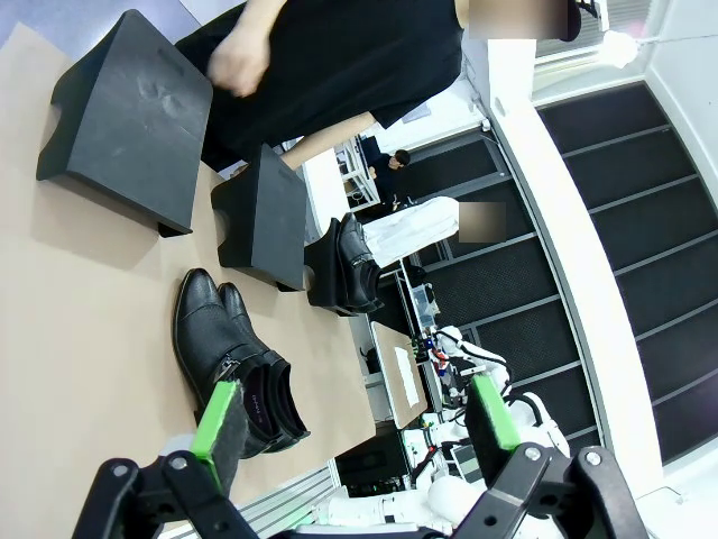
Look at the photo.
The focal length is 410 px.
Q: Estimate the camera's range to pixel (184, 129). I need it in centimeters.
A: Estimated at 50.3 cm.
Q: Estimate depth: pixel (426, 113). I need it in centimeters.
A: 411.4 cm.
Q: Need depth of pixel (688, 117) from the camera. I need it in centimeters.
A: Pixel (688, 117) sits about 293.5 cm away.
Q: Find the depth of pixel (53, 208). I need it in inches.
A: About 13.8 in.
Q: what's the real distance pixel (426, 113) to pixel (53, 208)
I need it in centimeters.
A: 425.2 cm
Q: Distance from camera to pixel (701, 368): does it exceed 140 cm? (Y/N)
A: Y
